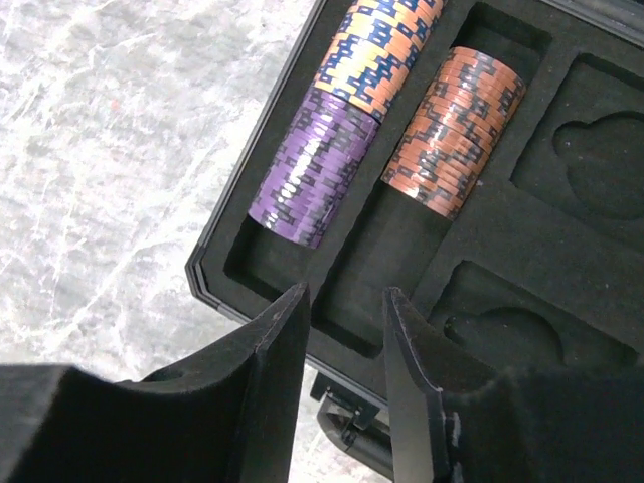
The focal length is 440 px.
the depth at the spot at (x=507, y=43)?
8 inches
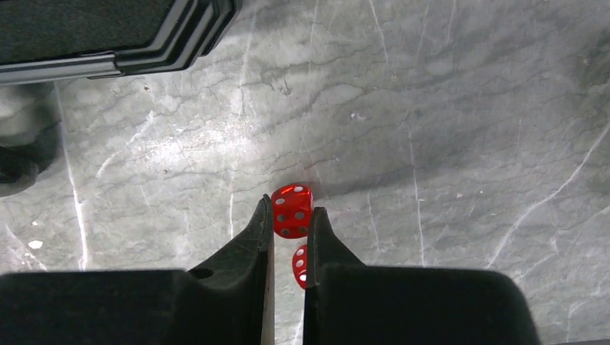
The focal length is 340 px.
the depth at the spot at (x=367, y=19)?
5 inches
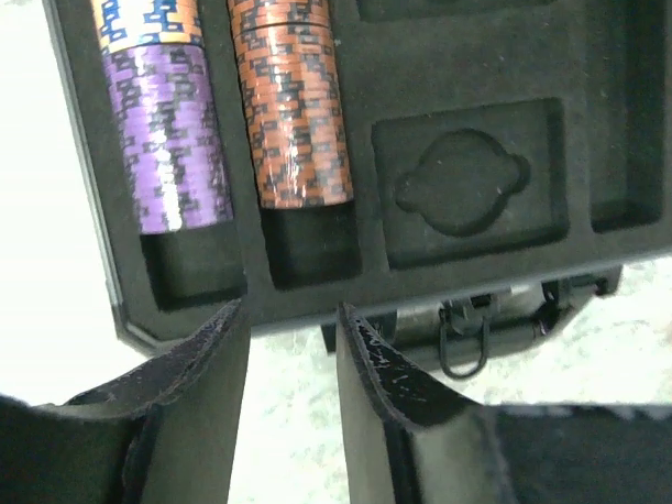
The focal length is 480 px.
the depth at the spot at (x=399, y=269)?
9 inches
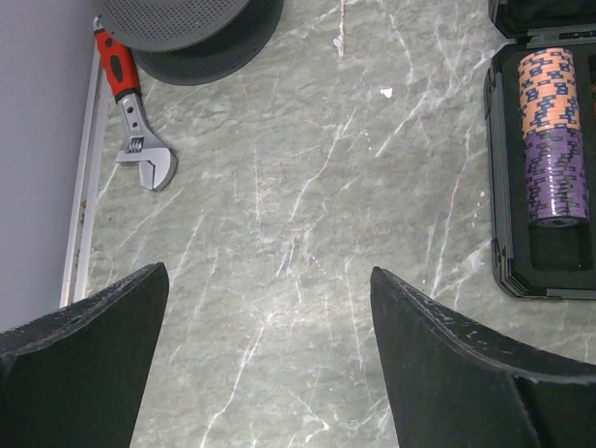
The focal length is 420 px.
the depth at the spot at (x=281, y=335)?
15 inches
